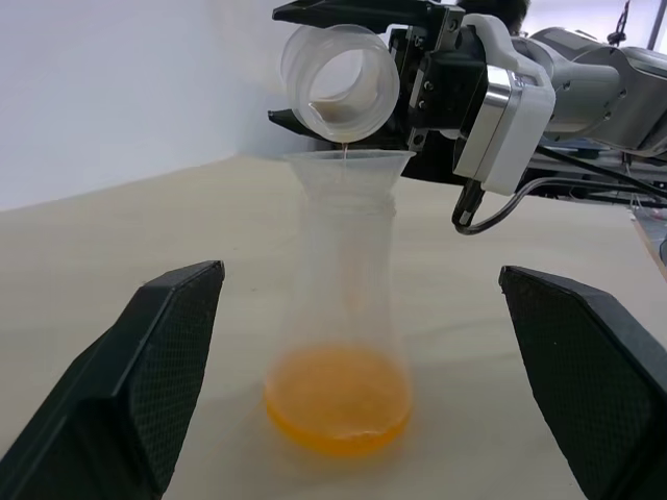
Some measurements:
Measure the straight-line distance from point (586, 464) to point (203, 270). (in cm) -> approx. 8.1 cm
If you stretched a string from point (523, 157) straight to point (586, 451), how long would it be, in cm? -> approx. 14.5 cm
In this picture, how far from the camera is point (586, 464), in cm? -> approx. 6.9 cm
